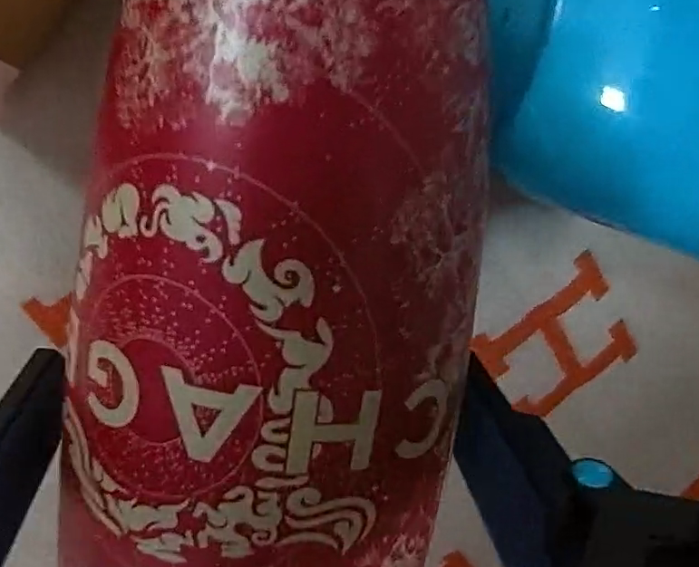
Could you estimate how far point x=255, y=44 is from the camera? Answer in a sentence. The depth of point x=255, y=44 is 69 mm.
how far is it point x=216, y=73 to point x=505, y=533
Answer in a sentence. The straight-line distance between point x=216, y=73 and point x=505, y=533 is 89 mm.
What's the range from the camera to point x=505, y=533? Answer in a sentence. Relative to the camera, point x=505, y=533 sits at a depth of 90 mm.
Distance of point x=652, y=302 from the lens? Answer in a sentence. The camera sees point x=652, y=302 at a depth of 180 mm.
Estimate how far from the lens point x=35, y=431 is. Answer in a sentence. Looking through the camera, point x=35, y=431 is about 91 mm away.
So how far away from us is point x=216, y=73 in this picture? Answer in a sentence. Point x=216, y=73 is at a depth of 70 mm.
Distance, point x=401, y=383 to point x=255, y=44? Answer in a sentence. Measured point to point, point x=401, y=383 and point x=255, y=44 are 52 mm apart.
Find the distance between point x=401, y=383 and the camera. Answer in a sentence. From where the picture was taken, point x=401, y=383 is about 82 mm away.
